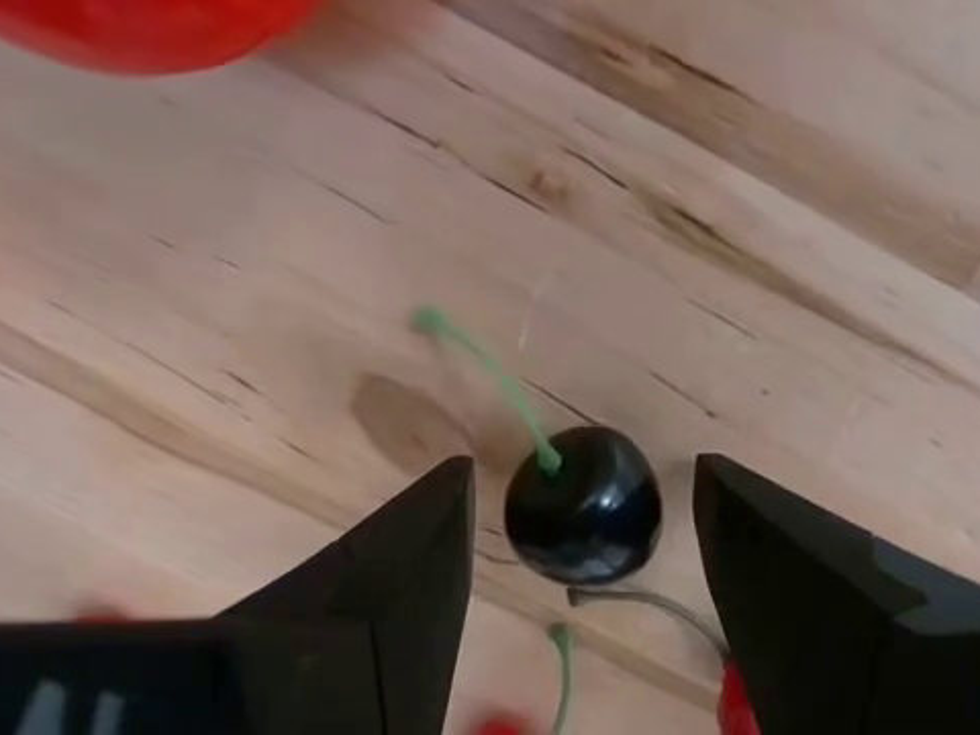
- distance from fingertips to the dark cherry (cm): 0.7
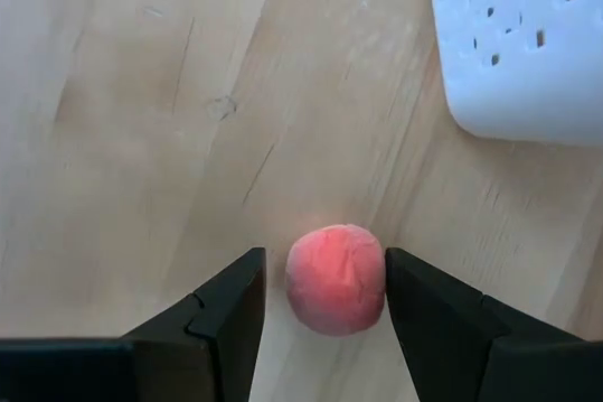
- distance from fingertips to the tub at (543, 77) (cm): 7.0
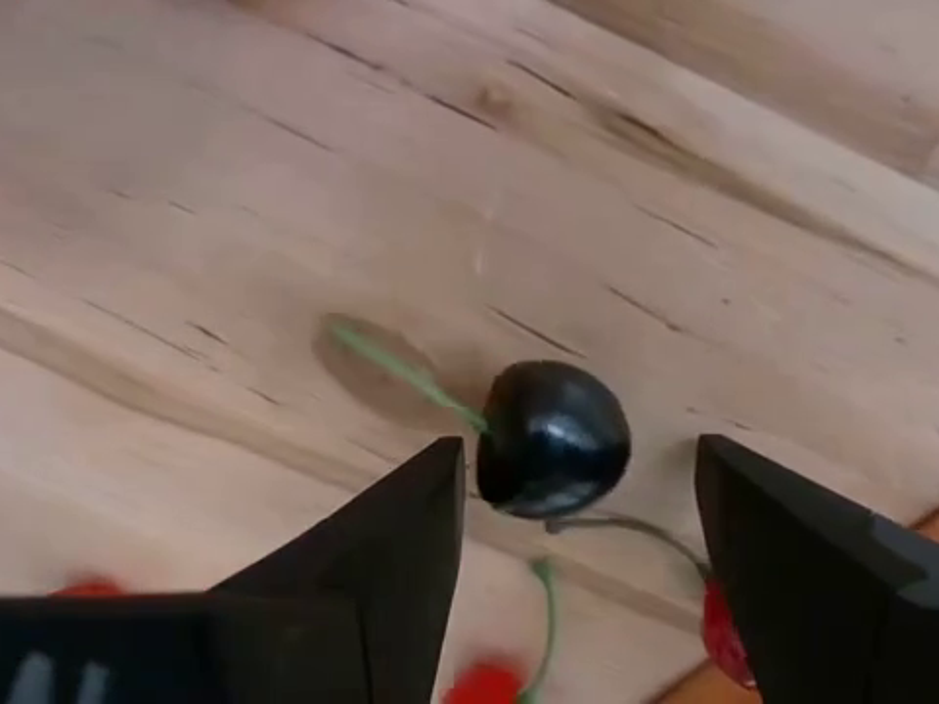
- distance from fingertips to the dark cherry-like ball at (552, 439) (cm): 1.4
